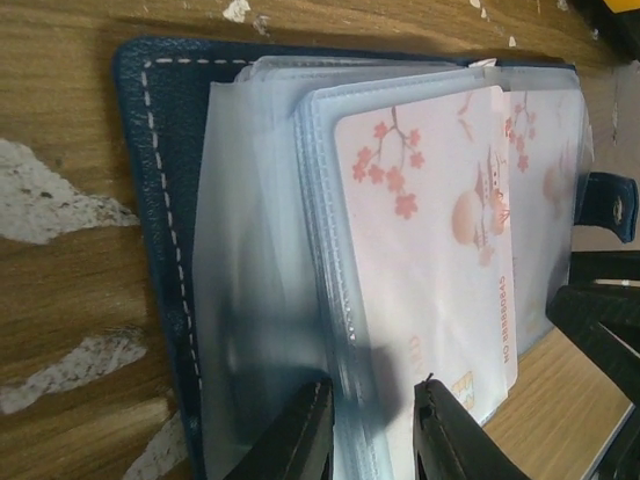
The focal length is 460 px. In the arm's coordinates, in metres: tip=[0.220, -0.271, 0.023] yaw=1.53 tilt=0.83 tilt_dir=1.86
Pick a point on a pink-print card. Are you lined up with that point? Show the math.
Pink-print card: pixel (423, 164)
Spot straight below the gripper: (372, 410)
Gap right in the image ≈ 0.014 m
Gap up in the image ≈ 0.050 m
Image right, in the arm's axes = (cos(yaw), sin(yaw)) = (cos(1.53), sin(1.53)) = (0.041, 0.999)
Image up, in the arm's axes = (-sin(yaw), cos(yaw)) = (-0.999, 0.041)
Move = gap right × image right + gap up × image up = 0.014 × (0.041, 0.999) + 0.050 × (-0.999, 0.041) = (-0.049, 0.016) m
Goal = tip + move = (0.220, -0.271) + (-0.049, 0.016) = (0.171, -0.255) m
Length of the move = √((-0.049)² + 0.016²) = 0.052 m
Lined up (within 0.02 m)? 0.052 ≥ 0.02, so no
